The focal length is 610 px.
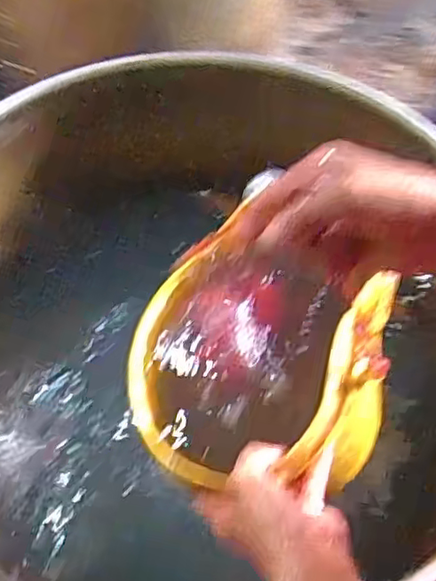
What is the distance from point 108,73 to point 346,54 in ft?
5.90

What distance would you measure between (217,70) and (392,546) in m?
0.71

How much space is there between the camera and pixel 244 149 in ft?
3.35

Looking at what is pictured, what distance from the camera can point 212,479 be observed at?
18.30 inches

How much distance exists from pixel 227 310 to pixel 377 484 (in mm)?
412

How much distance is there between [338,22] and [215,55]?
178.9 cm

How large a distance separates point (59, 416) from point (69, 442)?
38 millimetres

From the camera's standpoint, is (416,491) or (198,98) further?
(198,98)

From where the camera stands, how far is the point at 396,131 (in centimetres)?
97.8

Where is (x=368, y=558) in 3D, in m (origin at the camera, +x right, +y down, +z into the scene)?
(0.195, 0.349, 0.801)

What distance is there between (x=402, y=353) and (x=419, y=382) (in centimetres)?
4.7

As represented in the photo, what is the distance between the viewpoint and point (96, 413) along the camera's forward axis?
870 mm

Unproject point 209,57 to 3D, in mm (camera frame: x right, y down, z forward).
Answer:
(-13, -349, 905)

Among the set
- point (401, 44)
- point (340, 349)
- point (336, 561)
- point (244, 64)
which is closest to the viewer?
point (336, 561)

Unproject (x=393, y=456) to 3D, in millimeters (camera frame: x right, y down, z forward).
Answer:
(232, 219, 807)

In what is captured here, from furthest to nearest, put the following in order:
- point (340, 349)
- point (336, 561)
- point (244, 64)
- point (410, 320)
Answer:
point (244, 64), point (410, 320), point (340, 349), point (336, 561)

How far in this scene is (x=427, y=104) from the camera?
6.940 ft

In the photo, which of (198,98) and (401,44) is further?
(401,44)

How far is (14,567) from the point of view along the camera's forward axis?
770mm

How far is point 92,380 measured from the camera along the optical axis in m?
0.88

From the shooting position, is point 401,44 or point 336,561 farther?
point 401,44

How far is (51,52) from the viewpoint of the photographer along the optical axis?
1819 mm

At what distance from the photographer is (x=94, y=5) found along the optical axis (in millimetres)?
1657
